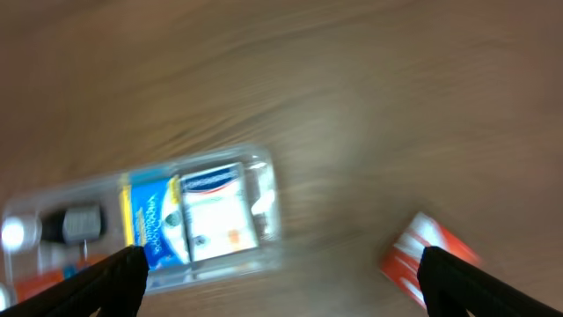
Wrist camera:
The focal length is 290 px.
Q: Which direction, left or right, do you sweep the white cap at x=20, y=227 to get it farther from the gripper, as the camera sees it?
A: left
Q: If the red box at x=425, y=233 were pushed a little toward the left edge of the frame, would it get farther from the centre?
A: no
Q: If the gripper needs to reach the white cap at x=20, y=227, does it go right or left from the camera's viewpoint?
A: left
